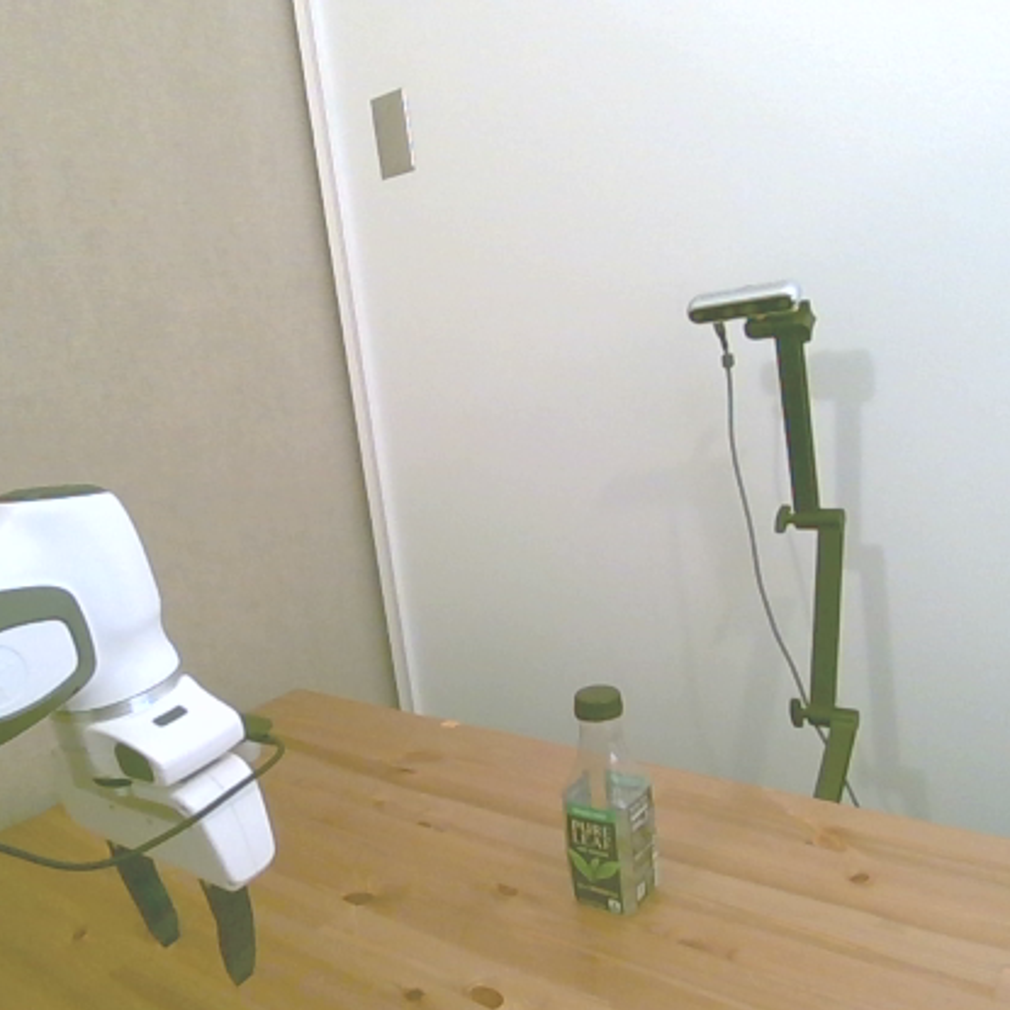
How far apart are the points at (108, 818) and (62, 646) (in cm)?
18.4
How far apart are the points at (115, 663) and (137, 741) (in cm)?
4.9
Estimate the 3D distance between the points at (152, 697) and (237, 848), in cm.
10.5
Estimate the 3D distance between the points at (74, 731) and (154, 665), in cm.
6.1
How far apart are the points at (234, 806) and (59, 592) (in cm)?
16.0
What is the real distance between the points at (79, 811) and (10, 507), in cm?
25.2
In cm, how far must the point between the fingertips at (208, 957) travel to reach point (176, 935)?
4.0
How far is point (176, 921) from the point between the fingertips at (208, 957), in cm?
4.3
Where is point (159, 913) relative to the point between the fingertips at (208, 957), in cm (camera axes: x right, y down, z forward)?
-3.9, -2.6, 1.4
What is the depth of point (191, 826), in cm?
58.4
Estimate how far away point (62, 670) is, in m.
0.53
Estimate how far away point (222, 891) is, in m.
0.61
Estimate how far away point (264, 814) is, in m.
0.59
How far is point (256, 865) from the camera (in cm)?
58.2
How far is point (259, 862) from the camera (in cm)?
58.3
